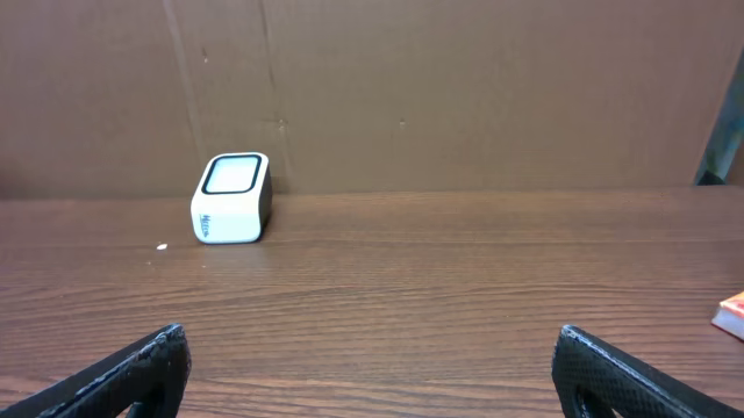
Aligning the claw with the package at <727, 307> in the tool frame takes 31.8 centimetres right and 14.8 centimetres down.
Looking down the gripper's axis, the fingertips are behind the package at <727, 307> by 19.7 centimetres.
